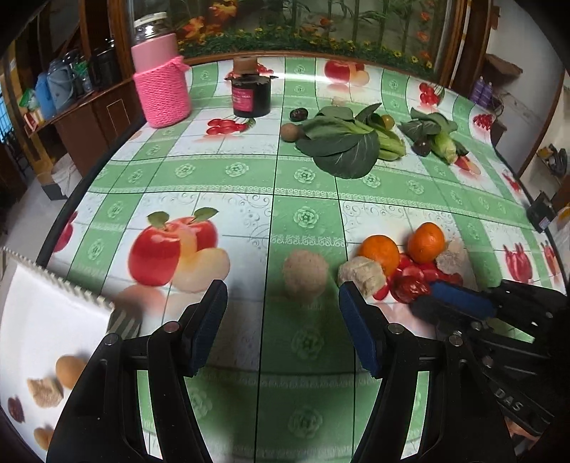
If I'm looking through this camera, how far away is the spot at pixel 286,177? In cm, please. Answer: Roughly 21cm from the viewpoint.
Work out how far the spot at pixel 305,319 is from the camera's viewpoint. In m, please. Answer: Estimated at 0.13m.
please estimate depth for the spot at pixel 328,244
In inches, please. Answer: That's 6in.
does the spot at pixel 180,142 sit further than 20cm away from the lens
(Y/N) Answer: Y
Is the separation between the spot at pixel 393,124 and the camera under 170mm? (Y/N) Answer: N
